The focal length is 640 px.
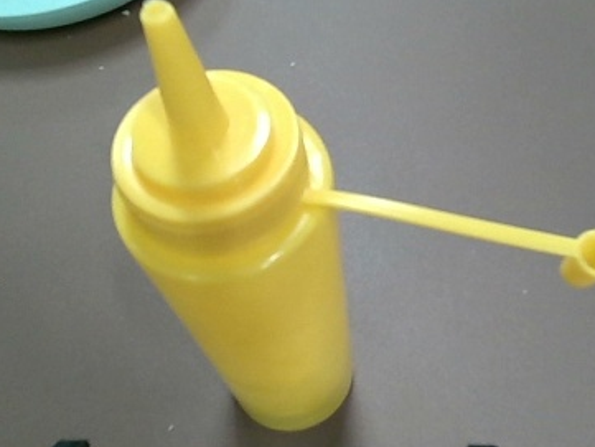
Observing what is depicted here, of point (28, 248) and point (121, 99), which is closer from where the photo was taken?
point (28, 248)

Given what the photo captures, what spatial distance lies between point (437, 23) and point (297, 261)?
252 millimetres

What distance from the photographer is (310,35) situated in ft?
1.129

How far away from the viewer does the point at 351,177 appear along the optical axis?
0.969 ft

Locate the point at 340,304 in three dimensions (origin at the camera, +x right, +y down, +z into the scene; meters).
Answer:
(0.012, 0.022, 0.172)

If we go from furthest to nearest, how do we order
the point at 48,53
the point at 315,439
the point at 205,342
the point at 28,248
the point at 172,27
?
the point at 48,53 → the point at 28,248 → the point at 315,439 → the point at 205,342 → the point at 172,27

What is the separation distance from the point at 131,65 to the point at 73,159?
6.3 cm

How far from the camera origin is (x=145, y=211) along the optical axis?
12.0cm

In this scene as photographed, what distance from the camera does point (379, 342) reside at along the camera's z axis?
255mm

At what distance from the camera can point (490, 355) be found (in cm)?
24.7

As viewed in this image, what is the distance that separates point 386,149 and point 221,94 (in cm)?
18.5

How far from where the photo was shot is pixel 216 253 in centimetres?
12.1

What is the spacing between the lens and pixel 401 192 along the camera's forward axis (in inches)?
11.38

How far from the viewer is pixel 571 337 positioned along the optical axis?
248mm

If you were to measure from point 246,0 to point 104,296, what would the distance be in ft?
0.611

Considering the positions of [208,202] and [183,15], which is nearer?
[208,202]

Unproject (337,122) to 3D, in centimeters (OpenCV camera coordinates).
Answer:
(2.0, -4.9, 31.2)

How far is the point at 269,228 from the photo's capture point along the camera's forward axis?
0.120m

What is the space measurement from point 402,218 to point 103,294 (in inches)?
7.43

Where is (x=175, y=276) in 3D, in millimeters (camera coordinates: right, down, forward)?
(-24, 10, 127)

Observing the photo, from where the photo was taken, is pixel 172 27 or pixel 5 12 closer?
pixel 172 27

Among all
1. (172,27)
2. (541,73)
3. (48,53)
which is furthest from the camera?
(48,53)

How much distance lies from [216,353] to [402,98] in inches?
7.55
